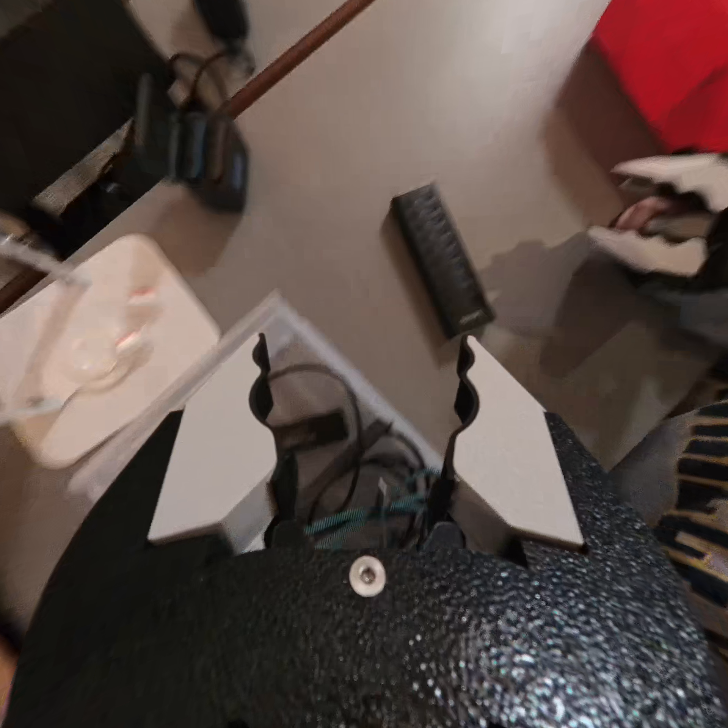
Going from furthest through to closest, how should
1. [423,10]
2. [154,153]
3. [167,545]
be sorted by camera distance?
[423,10] → [154,153] → [167,545]

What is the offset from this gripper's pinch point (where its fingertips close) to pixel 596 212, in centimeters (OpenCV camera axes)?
(27.0, -16.0, 20.3)

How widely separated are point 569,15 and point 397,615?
602 mm

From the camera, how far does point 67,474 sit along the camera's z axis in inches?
12.75

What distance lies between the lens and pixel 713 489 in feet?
0.96

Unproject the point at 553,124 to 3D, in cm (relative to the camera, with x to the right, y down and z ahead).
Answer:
(22.2, -28.1, 35.7)

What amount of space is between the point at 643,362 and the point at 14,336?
2.260ft

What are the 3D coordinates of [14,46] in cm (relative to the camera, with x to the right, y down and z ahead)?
(-32.0, -29.2, 28.0)

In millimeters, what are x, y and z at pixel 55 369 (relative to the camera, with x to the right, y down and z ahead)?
(-321, 6, 318)

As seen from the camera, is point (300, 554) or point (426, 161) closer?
point (300, 554)

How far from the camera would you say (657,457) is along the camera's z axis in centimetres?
34.4

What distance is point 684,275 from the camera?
0.24 meters

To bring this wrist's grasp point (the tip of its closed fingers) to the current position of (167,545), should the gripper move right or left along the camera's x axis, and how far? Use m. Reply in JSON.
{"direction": "left", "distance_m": 0.037}

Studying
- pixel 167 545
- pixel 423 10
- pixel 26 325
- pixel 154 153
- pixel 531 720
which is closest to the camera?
pixel 531 720

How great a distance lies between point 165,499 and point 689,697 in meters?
0.09

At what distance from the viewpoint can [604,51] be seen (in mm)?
354

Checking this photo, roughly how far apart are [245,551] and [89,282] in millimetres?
391

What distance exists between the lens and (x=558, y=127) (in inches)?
14.07

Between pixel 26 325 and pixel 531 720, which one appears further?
pixel 26 325

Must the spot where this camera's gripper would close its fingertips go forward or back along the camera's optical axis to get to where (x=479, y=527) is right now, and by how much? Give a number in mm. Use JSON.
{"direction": "back", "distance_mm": 85}

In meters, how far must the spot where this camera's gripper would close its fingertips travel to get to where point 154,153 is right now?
0.27

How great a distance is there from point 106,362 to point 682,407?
0.65 m

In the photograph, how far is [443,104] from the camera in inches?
13.92

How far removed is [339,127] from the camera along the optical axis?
348 mm

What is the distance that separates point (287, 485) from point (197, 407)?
259 millimetres

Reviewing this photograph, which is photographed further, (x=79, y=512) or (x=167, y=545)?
(x=79, y=512)

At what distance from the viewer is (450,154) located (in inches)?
13.85
